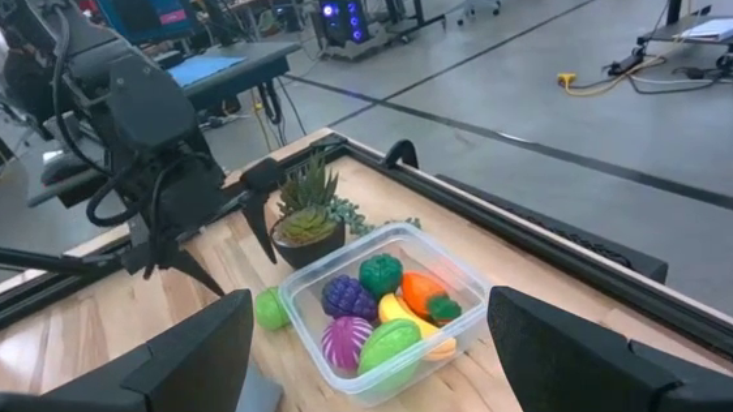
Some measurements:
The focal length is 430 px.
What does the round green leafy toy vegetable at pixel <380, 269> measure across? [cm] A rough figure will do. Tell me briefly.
5cm, roughly.
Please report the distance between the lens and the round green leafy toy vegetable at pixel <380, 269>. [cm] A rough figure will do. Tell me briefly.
The depth is 46cm.
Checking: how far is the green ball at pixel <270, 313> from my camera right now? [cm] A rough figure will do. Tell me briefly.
About 49cm.
